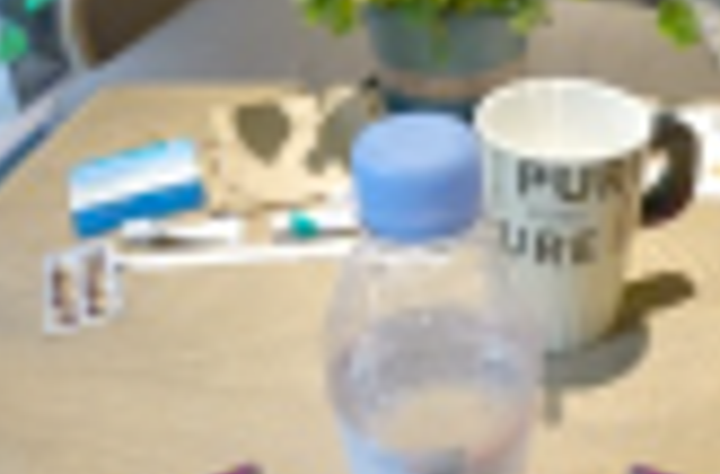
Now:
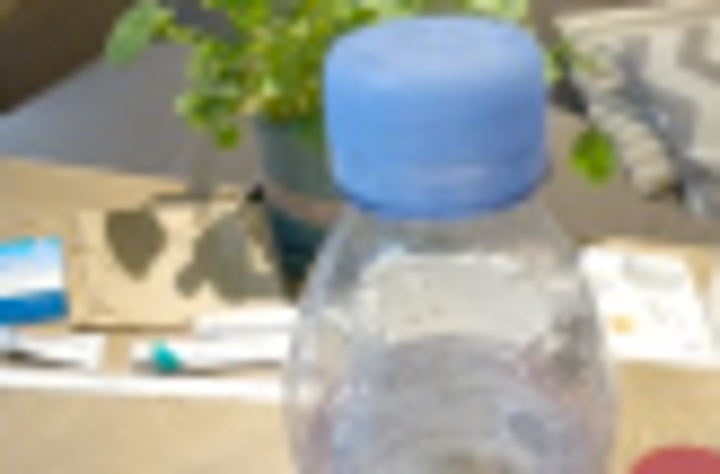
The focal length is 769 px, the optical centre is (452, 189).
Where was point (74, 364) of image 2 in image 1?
[217, 241]
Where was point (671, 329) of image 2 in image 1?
out of view
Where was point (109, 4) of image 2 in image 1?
out of view
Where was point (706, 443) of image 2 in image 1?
out of view
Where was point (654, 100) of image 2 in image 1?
out of view
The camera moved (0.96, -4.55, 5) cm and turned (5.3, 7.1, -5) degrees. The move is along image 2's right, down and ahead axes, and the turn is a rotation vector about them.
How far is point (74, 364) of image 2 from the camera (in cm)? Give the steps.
Match in image 1: (217, 241)
Lens distortion: too large to triangulate
Depth by eye ≈ 43.7 cm
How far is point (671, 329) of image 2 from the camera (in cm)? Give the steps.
Match in image 1: out of view, so can't triangulate
Depth by eye ≈ 55.7 cm
